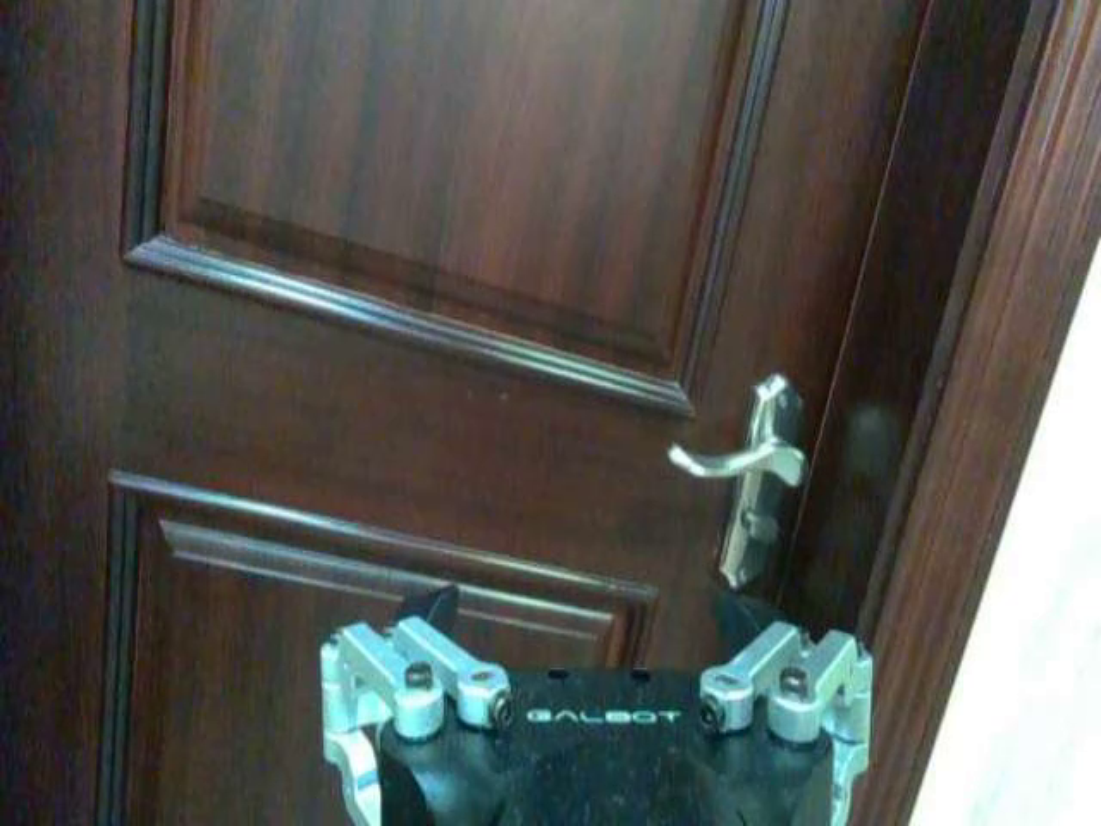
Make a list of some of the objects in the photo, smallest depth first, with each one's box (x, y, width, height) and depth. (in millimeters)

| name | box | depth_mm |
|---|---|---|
| brown wooden door | [58, 0, 864, 823] | 446 |
| silver door handle | [667, 375, 140, 214] | 456 |

